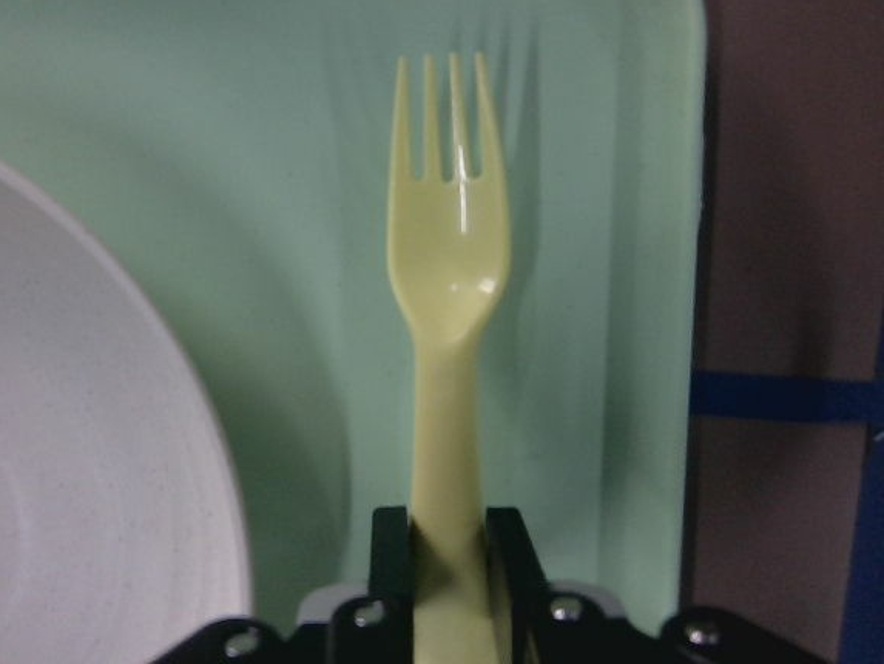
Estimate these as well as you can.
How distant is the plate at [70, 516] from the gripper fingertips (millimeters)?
90
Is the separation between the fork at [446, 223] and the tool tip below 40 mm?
No.
